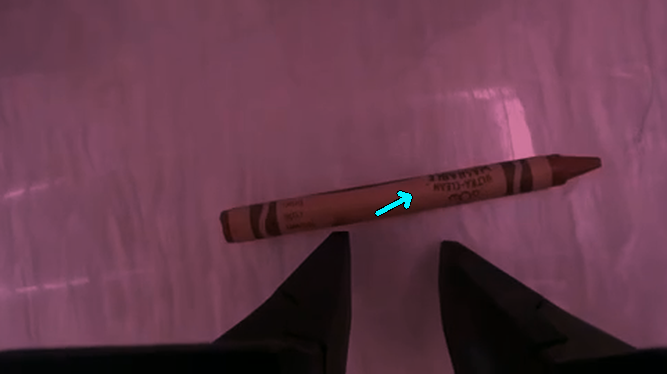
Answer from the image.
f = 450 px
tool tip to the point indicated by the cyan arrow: 1.6 cm.
